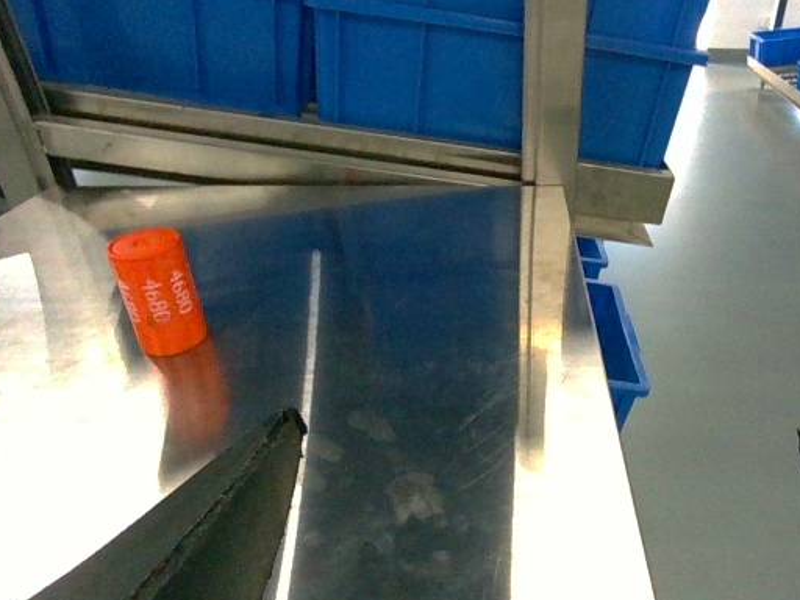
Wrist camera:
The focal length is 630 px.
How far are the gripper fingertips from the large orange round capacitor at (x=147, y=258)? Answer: 40.3 centimeters
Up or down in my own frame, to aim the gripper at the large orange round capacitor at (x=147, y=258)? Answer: down
